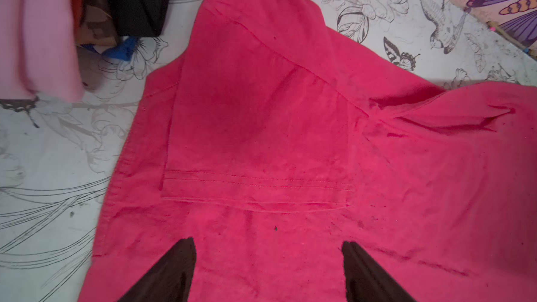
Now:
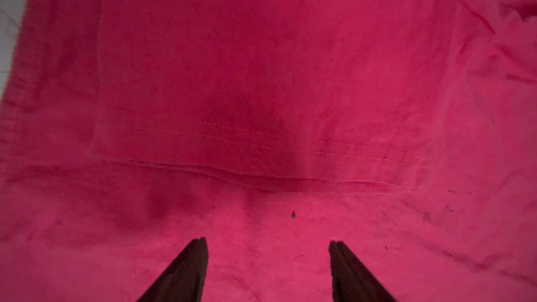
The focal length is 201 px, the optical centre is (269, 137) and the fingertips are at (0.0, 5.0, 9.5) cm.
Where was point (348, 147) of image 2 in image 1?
[304, 182]
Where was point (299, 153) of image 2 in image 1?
[276, 187]
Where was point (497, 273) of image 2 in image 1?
[417, 263]
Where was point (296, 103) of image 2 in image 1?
[271, 160]
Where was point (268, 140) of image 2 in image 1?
[258, 182]
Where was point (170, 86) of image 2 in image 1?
[205, 156]
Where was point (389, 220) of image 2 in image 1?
[337, 228]
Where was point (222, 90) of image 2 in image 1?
[232, 157]
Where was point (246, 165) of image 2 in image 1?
[247, 197]
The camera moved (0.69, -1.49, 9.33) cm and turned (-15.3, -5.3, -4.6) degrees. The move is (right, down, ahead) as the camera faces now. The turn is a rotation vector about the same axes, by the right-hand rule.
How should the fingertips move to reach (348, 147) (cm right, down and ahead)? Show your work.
In image 1: (304, 182)
Lens distortion: small
Corrected for the turn = (304, 182) rotated by (15.3, 5.3, 4.6) degrees = (321, 131)
Parallax in x = 321 - 348 = -27 px
Pixels from centre = 321 - 269 = 52 px
Depth = (focal length × move right - pixels from centre × move ahead) / parallax = (201 × 0.69 - 52 × 9.33) / (-27) = (138.69 - 485.16) / (-27) = -346.47 / (-27) = 12.8 cm
Right of the camera = (x - centre x) × depth / focal length = (348 - 269) × 12.8 / 201 = 5.0 cm
Down from the camera = (y - centre y) × depth / focal length = (147 - 137) × 12.8 / 201 = 0.6 cm
Offset = (right, down, depth) - fingertips = (5.0, 0.6, 12.8) - (0.0, 5.0, 9.5) = (5.0, -4.4, 3.3) cm
Between the fingers? no
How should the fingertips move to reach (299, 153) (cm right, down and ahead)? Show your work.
In image 1: (276, 187)
Lens distortion: small, but non-square pixels can throw off triangulation
Depth ≈ 12.1 cm
Right of the camera = (x - centre x) × depth / focal length = (299 - 269) × 12.1 / 201 = 1.8 cm
Down from the camera = (y - centre y) × depth / focal length = (153 - 137) × 12.1 / 201 = 1.0 cm
Offset = (right, down, depth) - fingertips = (1.8, 1.0, 12.1) - (0.0, 5.0, 9.5) = (1.8, -4.0, 2.6) cm
Between the fingers? no
